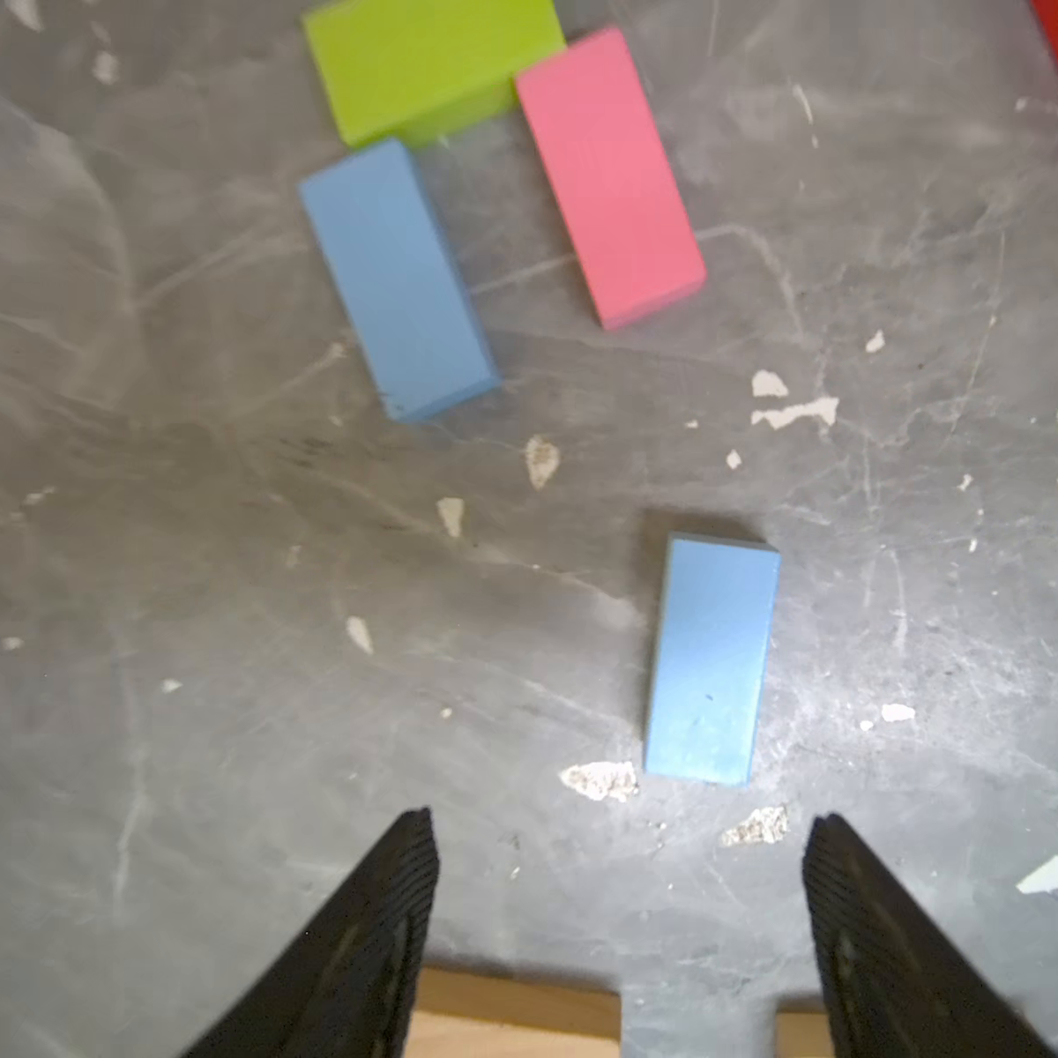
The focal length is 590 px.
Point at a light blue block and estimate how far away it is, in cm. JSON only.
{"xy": [711, 659], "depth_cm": 15.6}
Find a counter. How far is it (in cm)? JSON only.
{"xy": [32, 458], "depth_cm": 17.4}
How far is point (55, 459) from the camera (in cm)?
17.4
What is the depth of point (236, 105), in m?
0.164
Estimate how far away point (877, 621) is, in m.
0.170
